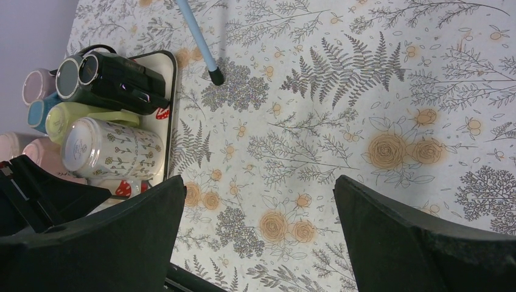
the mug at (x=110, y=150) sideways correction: left 20.8 cm
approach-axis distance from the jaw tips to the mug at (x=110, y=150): 15.0 cm
